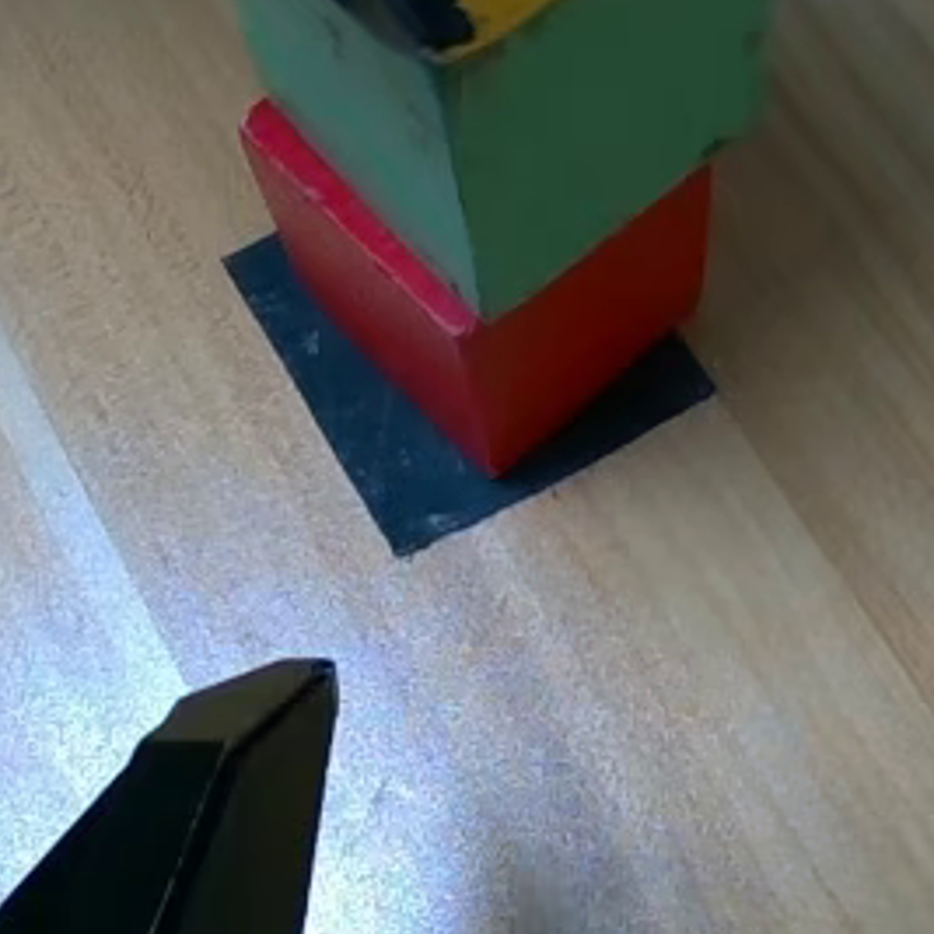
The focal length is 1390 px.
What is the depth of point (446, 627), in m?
0.18
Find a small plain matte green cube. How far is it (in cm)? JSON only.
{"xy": [508, 155], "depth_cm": 12.8}
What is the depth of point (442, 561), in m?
0.18
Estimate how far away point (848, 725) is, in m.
0.18
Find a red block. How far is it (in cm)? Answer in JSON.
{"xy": [501, 383], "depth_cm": 16.4}
